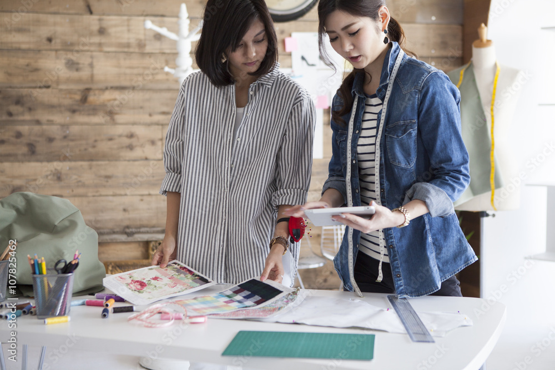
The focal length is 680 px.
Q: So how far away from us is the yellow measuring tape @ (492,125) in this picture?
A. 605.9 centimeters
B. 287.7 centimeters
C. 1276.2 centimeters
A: B.
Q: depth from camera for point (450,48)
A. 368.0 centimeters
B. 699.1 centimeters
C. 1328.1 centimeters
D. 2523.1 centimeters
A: A.
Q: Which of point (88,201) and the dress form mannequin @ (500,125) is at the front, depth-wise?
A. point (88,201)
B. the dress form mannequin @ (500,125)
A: B.
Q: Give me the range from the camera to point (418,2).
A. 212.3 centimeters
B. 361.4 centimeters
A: B.
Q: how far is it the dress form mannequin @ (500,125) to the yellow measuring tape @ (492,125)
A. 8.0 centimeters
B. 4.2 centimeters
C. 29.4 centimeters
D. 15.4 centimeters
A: B.
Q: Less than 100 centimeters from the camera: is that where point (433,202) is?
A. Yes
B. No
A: B.
